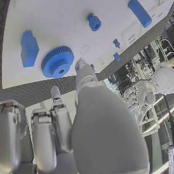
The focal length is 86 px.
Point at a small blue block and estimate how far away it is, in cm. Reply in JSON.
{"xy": [28, 49], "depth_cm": 6.5}
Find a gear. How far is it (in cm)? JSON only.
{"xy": [57, 62], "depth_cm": 12.8}
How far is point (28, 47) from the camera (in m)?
0.07
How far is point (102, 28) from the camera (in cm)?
13.3
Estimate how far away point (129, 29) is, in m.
0.17
